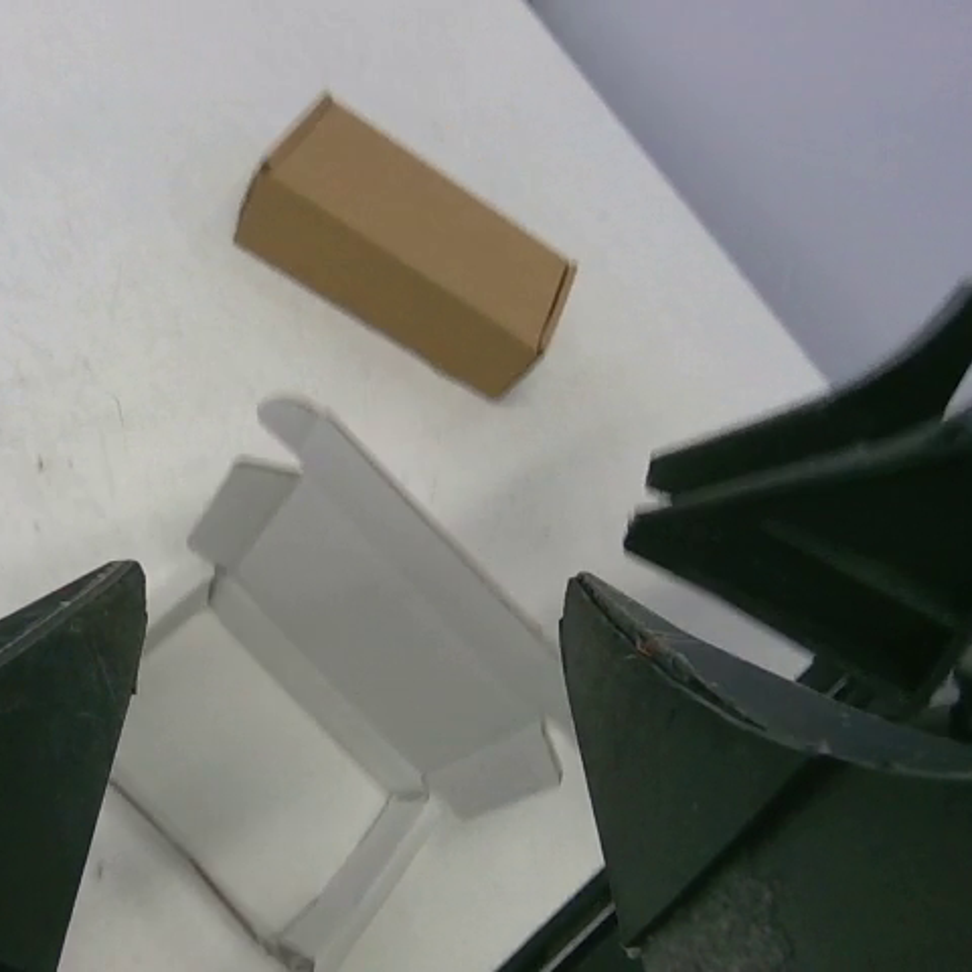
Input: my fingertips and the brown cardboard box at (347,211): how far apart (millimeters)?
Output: 318
